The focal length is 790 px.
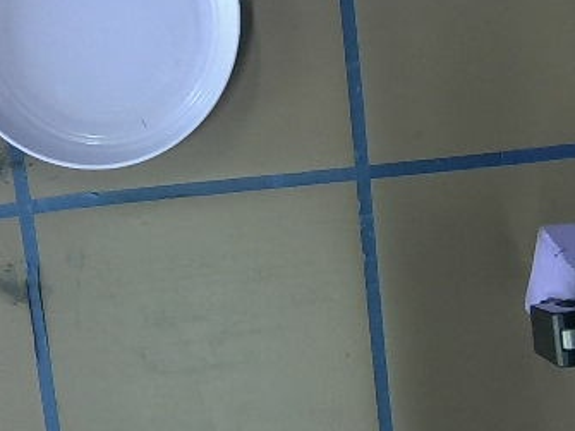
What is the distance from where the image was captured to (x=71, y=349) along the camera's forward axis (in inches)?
22.80

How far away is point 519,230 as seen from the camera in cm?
55.3

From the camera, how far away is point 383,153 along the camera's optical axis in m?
0.554

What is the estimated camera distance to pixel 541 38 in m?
0.541

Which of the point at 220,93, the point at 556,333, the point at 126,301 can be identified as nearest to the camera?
the point at 556,333

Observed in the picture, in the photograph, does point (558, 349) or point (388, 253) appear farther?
point (388, 253)

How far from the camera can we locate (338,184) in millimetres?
558

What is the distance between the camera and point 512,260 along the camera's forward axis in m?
0.555

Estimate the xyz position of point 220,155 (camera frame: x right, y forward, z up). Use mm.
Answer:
(-47, 561, 42)

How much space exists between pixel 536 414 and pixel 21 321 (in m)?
0.376

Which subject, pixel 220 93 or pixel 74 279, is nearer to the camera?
pixel 220 93

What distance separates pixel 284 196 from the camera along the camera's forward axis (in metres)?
0.561

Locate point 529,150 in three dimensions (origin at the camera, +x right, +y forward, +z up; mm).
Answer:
(169, 548, 46)

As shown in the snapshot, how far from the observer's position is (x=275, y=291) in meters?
0.567

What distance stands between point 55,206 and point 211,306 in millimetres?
131

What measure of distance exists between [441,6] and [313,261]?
199mm

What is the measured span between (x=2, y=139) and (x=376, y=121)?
0.264 meters

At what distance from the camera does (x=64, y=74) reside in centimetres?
55.9

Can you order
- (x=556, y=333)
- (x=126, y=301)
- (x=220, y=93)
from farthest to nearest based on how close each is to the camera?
(x=126, y=301) > (x=220, y=93) > (x=556, y=333)

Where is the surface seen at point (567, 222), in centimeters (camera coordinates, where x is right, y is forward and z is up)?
(19.7, 55.0, -0.5)

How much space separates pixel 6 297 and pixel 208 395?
161 millimetres

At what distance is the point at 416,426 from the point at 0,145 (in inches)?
14.06

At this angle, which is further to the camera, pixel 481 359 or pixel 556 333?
pixel 481 359
